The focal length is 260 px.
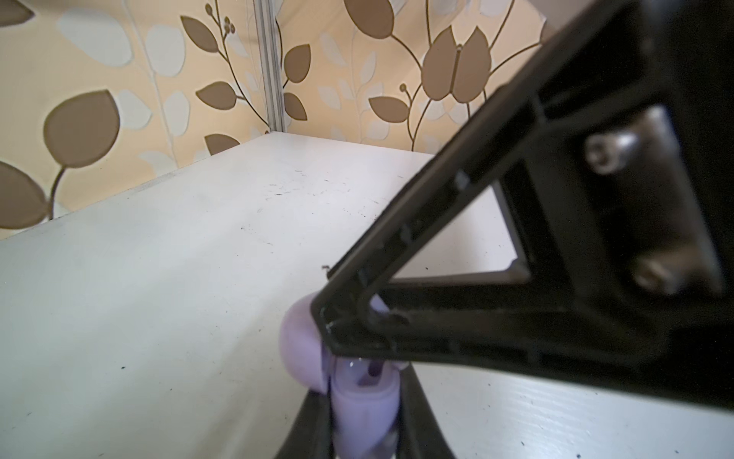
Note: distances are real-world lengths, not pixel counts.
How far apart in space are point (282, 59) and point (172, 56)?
29.6 centimetres

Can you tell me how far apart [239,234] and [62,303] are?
0.153 meters

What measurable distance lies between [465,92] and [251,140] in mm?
533

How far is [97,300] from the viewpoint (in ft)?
0.743

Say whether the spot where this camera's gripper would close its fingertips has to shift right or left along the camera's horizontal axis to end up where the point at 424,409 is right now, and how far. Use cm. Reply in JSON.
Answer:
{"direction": "right", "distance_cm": 1.7}

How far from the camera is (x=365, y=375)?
3.02 inches

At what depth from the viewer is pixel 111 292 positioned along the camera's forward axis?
0.236 m

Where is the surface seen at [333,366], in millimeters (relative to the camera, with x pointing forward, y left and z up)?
(76, 10, -38)

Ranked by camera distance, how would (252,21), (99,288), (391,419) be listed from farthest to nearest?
(252,21)
(99,288)
(391,419)

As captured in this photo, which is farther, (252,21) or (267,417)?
(252,21)

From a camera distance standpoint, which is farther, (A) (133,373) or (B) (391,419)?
(A) (133,373)

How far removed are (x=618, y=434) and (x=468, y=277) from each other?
0.618 ft

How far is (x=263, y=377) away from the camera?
18.2 centimetres

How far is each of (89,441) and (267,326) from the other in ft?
0.356

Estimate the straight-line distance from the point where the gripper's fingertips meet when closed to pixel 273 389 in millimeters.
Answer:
116

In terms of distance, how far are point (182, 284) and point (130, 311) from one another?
0.134ft

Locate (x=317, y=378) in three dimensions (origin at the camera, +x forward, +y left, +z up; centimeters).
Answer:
(7.0, 1.3, -3.8)

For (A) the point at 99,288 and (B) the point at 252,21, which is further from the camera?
(B) the point at 252,21

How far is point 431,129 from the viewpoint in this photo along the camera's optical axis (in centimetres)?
66.7

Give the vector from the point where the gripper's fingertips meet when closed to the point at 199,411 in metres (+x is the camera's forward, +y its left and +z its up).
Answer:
(0.069, 0.106, -0.058)

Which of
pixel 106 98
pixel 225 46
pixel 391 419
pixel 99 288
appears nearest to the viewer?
pixel 391 419

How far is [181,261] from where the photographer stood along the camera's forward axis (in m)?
0.273

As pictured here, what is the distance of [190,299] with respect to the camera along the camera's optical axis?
234mm

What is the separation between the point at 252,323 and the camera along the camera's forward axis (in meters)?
0.217

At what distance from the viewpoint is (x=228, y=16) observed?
1.799 feet

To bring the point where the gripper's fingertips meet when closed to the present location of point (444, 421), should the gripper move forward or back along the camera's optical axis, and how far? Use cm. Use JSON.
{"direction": "forward", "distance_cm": 7.2}

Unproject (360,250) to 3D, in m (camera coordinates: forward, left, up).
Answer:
(0.060, 0.001, -0.005)
